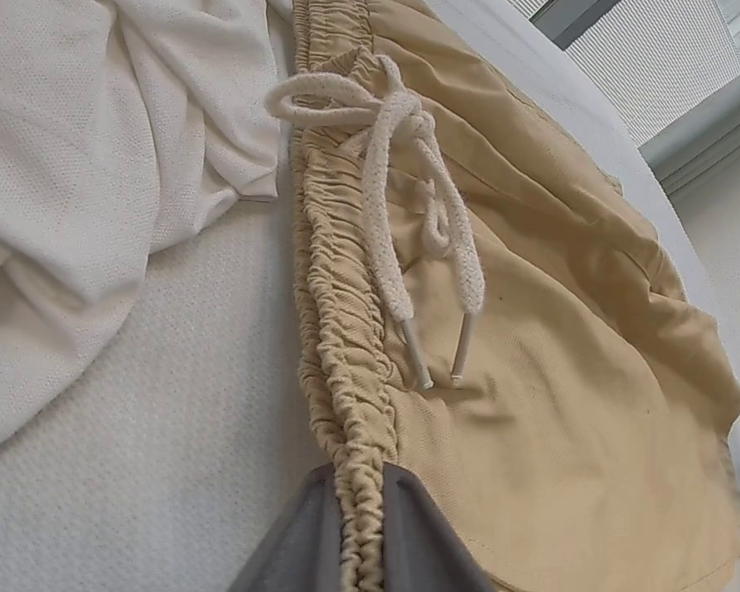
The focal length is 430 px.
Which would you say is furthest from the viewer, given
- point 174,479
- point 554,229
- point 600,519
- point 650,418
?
point 650,418

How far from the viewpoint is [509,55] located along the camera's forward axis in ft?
1.527

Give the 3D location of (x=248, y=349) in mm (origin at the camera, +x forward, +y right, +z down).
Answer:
(108, -31, 14)

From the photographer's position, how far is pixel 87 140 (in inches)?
2.96

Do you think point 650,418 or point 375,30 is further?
point 650,418

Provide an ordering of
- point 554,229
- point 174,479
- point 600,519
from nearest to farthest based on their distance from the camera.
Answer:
point 174,479 < point 600,519 < point 554,229

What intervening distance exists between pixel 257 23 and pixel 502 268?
134 millimetres

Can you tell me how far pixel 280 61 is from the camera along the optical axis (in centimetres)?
16.5

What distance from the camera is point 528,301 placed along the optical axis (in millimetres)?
184

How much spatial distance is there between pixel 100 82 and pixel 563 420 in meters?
0.200

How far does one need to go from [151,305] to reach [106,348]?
1.6cm

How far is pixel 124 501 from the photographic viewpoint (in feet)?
0.246

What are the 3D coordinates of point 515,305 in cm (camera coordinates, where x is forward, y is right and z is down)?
(18.1, 6.3, 0.5)

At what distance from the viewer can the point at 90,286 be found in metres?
0.073

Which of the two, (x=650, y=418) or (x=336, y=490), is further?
(x=650, y=418)

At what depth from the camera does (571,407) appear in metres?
0.181

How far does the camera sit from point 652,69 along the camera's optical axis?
1252 millimetres

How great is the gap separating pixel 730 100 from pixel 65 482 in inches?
78.80

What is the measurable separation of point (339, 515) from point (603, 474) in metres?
0.161

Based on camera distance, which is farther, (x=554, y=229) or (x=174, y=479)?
(x=554, y=229)

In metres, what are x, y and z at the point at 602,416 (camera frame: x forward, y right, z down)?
(0.200, 0.117, 0.063)

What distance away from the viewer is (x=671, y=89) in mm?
1321

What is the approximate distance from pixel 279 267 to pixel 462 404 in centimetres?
7.1
